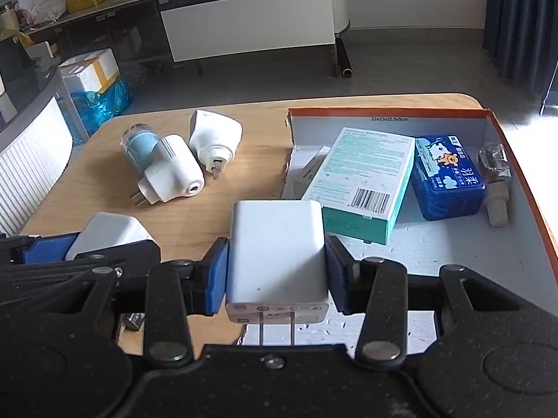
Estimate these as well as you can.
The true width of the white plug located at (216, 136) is 0.051 m.
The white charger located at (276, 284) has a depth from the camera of 0.114 m.
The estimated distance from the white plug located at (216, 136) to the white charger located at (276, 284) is 0.284 m.
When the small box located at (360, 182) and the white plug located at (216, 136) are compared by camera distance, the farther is the white plug.
